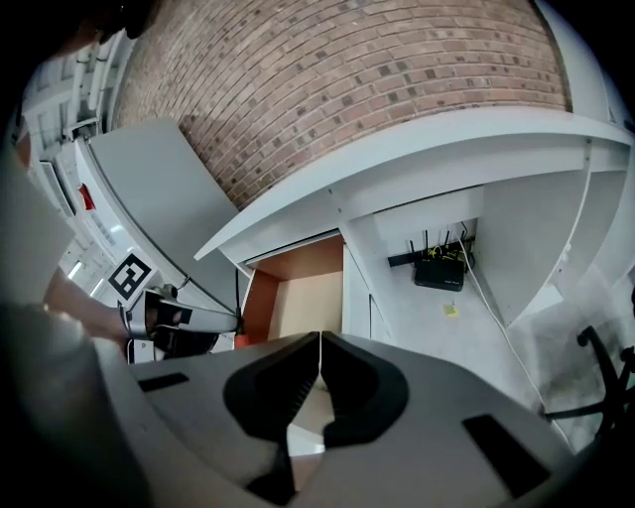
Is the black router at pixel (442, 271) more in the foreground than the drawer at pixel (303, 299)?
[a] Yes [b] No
[b]

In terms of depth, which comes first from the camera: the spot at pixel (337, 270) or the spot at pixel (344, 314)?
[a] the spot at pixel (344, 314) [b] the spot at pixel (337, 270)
[a]

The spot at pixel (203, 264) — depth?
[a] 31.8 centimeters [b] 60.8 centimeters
[b]

